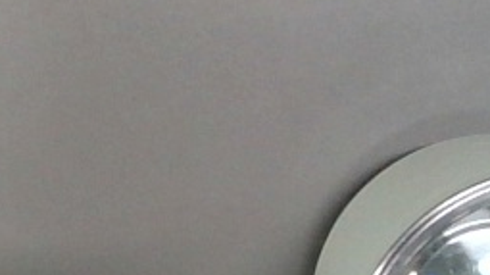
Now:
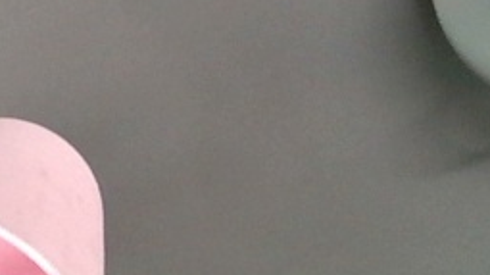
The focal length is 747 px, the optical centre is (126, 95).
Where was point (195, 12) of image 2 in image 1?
[82, 242]
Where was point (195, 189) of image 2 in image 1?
out of view
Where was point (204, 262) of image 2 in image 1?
out of view
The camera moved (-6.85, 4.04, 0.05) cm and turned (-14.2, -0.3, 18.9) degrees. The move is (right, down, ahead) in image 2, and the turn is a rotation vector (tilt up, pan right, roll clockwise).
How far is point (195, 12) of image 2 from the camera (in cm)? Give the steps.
Match in image 1: (82, 242)
Lens distortion: small
Without the rotation = (82, 242) rotated by (14.2, 0.3, -18.9) degrees = (106, 64)
Shift in x = 106 − 195 = -89 px
Pixels from centre = 106 − 126 = -20 px
Depth = (focal length × move right − pixels from centre × move ahead) / shift = (747 × (-6.85) − (-20) × 0.05) / (-89) = (-5116.95 − (-1)) / (-89) = -5115.95 / (-89) = 57.5 cm
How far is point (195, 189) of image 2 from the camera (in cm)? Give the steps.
Match in image 1: out of view, so can't triangulate
Estimated depth ≈ 63.0 cm
